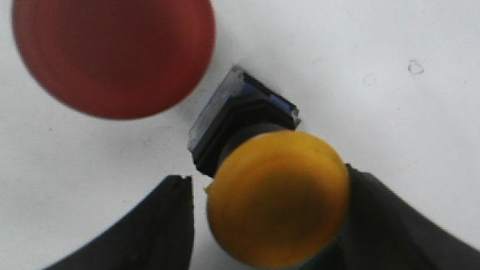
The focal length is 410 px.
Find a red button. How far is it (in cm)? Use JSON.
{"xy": [113, 18], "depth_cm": 8.0}
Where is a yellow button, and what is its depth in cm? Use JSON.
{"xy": [278, 202], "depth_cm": 10.4}
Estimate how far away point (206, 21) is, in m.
0.09
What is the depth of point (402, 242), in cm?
8.4
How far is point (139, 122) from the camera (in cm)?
16.4
